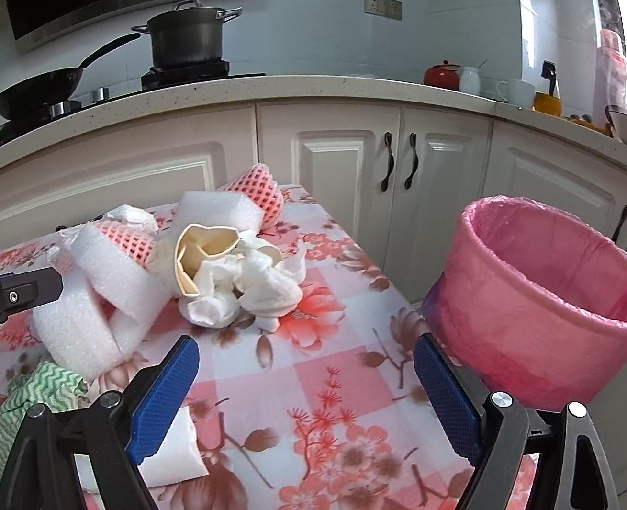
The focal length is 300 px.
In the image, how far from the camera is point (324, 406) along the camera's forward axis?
0.172 metres

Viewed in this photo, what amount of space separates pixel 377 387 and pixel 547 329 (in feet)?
0.418

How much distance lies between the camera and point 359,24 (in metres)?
0.869

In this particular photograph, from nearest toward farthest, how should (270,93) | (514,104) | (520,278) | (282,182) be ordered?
1. (520,278)
2. (270,93)
3. (282,182)
4. (514,104)

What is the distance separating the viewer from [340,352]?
0.694 ft

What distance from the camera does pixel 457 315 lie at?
226 mm

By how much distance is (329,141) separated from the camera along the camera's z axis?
53.2 cm

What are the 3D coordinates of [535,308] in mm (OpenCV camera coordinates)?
(148, 35, 154)

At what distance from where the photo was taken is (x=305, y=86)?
0.434m

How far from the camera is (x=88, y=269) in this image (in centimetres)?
15.4

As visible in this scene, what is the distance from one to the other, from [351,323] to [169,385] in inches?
6.82

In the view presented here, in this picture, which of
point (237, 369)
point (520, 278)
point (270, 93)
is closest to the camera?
point (520, 278)

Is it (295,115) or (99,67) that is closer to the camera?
(295,115)

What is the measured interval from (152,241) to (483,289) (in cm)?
29.9

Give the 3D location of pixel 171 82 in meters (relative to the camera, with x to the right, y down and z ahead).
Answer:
(-0.322, -0.398, 0.536)

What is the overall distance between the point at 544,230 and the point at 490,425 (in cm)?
34.8

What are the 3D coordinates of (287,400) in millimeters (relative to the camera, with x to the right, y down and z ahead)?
(-16, 95, 176)

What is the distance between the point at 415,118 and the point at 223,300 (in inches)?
21.54

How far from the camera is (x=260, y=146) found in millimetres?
496

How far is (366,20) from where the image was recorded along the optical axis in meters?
0.866

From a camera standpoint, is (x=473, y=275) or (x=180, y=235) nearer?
(x=180, y=235)

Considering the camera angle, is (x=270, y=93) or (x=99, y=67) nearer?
(x=270, y=93)

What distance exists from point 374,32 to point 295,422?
125.2 cm
